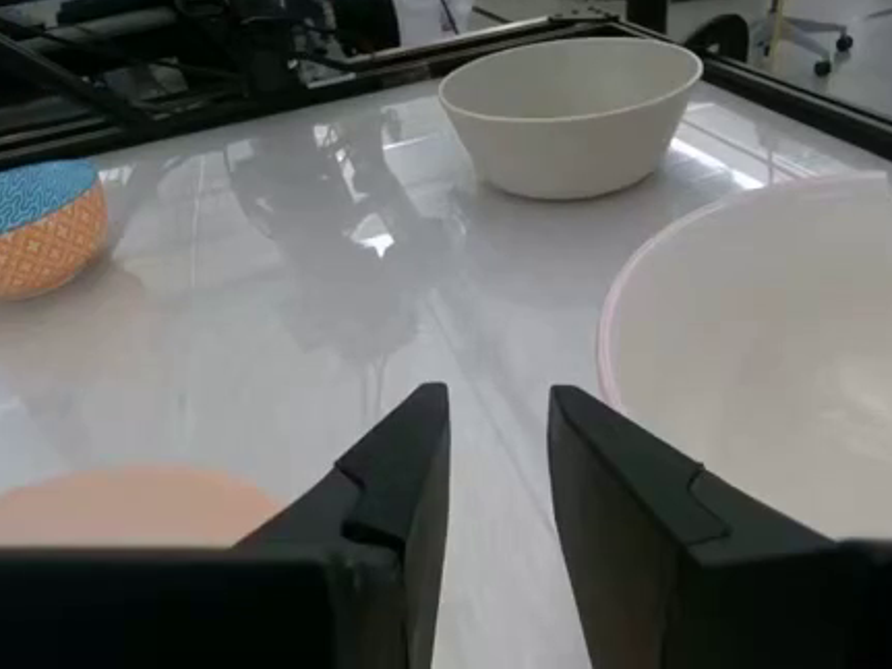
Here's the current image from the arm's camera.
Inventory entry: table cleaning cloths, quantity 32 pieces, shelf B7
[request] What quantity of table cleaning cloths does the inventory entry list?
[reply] 32 pieces
[request] How much does the wrist need to advance for the fingertips to be even with the pale bowl at pixel x=855, y=357?
[reply] 12.0 cm
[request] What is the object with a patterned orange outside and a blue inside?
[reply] A bowl
[request] The pale bowl at pixel x=855, y=357: left or right of the hand?
[reply] right
[request] How far does the salmon bowl at pixel x=71, y=514 sit from the gripper fingertips?
[reply] 21.6 cm
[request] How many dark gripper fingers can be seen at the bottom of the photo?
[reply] There are two gripper fingers.
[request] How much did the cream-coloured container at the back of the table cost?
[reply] The photo can't show what it cost, so I can't tell.
